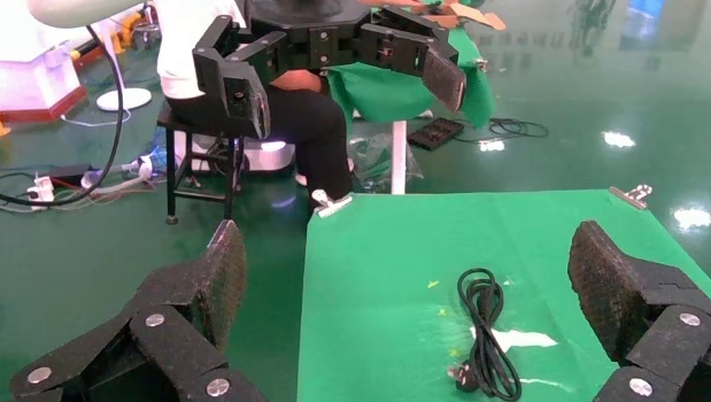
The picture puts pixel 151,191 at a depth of 196 centimeters.
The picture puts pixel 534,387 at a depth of 57 centimeters.
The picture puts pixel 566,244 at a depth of 79 centimeters.
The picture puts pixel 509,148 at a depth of 238 centimeters.
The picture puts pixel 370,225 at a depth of 84 centimeters.
